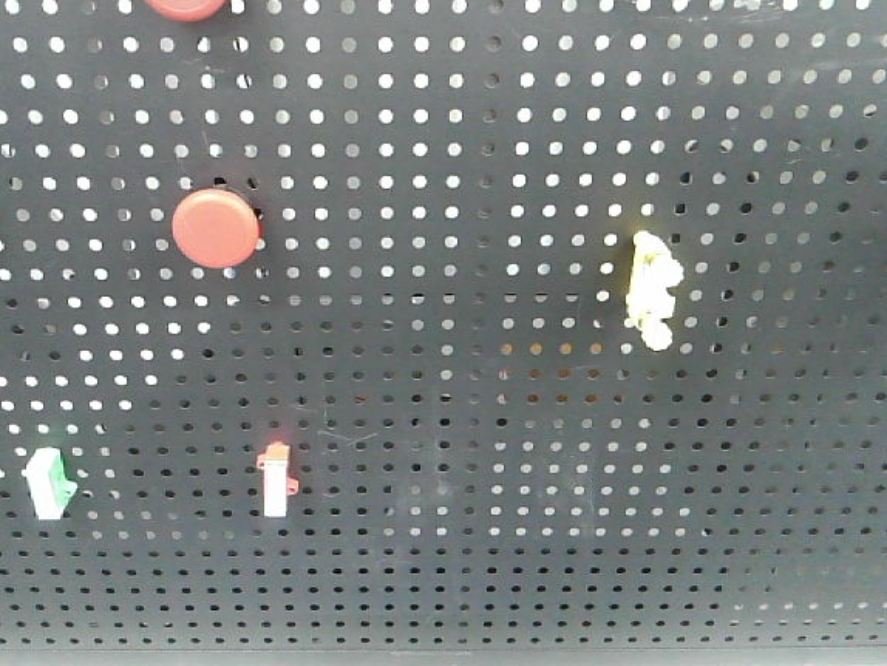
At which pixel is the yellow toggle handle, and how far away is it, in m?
(659, 269), 0.344 m
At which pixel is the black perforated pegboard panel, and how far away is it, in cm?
(450, 146), 35.3 cm
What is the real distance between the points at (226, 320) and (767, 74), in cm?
28.2
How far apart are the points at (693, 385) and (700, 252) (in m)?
0.079
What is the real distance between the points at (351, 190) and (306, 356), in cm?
9.6
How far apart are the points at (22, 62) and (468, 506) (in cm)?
32.9
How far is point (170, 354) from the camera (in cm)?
40.0
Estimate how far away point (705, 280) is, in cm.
39.0
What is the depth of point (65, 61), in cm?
33.6
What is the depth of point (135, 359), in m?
0.402
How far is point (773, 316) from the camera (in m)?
0.397
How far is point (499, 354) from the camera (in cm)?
40.6
